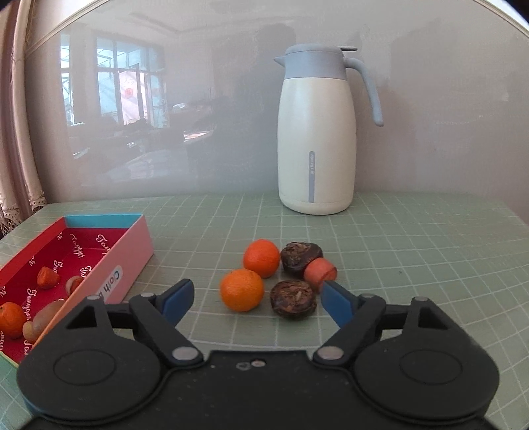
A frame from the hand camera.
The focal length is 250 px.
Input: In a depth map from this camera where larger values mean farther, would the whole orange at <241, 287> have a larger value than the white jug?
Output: No
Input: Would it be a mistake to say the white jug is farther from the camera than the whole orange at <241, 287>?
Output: No
